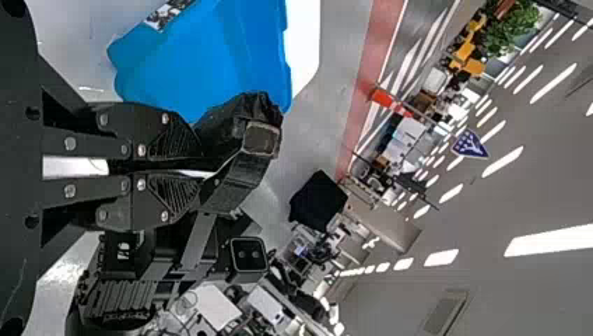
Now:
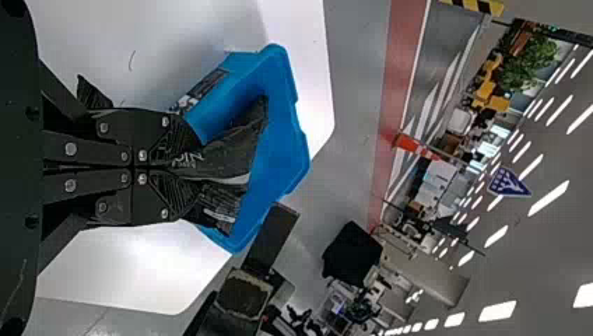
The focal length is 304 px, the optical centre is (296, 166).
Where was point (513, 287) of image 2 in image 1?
[457, 238]
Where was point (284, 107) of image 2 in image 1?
[273, 32]
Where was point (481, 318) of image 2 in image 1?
[426, 263]
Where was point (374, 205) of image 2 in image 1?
[343, 156]
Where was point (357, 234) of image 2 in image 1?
[325, 183]
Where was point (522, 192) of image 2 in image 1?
[481, 154]
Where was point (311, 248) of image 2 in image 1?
[279, 193]
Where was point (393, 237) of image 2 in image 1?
[358, 188]
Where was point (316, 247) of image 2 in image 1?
[285, 192]
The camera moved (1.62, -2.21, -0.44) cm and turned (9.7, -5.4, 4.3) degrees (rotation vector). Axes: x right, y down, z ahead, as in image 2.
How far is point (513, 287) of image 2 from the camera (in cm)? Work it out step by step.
Match in image 1: (457, 238)
Lens distortion: small
Without the rotation = (457, 238) rotated by (-9.7, 5.4, -4.3) degrees = (514, 286)
Disparity in x = 514 − 513 = 1 px, too small to triangulate
Depth ≈ 439.9 cm
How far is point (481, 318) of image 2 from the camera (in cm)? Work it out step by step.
Match in image 1: (426, 263)
Lens distortion: small
Without the rotation = (426, 263) rotated by (-9.7, 5.4, -4.3) degrees = (483, 317)
Disparity in x = 483 − 481 = 2 px, too small to triangulate
Depth ≈ 478.1 cm
